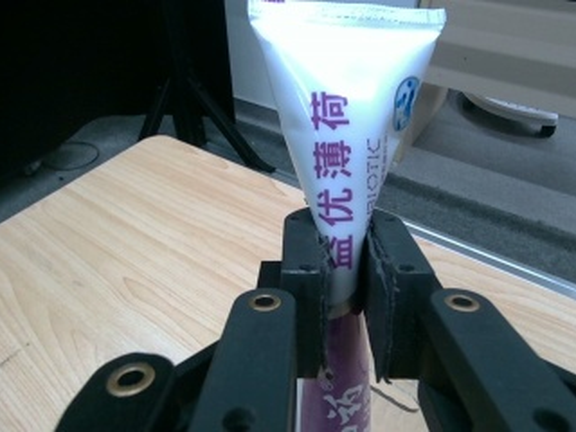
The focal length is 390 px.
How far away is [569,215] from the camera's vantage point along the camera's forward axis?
119.0 cm

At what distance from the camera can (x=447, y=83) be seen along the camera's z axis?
117.0 centimetres

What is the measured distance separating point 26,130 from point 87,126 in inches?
14.16

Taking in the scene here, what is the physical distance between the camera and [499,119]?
1.609 m

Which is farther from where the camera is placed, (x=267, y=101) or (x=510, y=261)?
(x=267, y=101)

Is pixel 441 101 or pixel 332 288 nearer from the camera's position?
pixel 332 288

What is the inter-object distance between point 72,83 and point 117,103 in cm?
17.9

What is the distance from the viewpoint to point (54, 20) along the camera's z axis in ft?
3.905

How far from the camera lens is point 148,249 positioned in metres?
0.362

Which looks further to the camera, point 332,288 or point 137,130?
point 137,130

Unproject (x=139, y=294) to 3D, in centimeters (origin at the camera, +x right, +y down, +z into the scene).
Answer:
(-12.2, 6.5, 32.6)

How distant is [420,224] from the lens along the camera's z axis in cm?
118.6

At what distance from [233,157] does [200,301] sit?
119.9 cm

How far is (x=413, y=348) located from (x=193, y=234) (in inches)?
12.50

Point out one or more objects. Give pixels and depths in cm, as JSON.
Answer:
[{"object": "white tube", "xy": [348, 126], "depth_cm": 8.1}]

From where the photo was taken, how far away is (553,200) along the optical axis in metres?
1.242

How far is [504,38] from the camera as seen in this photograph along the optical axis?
1.014 metres

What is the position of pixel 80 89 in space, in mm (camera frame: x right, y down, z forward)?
(-705, -432, 1352)
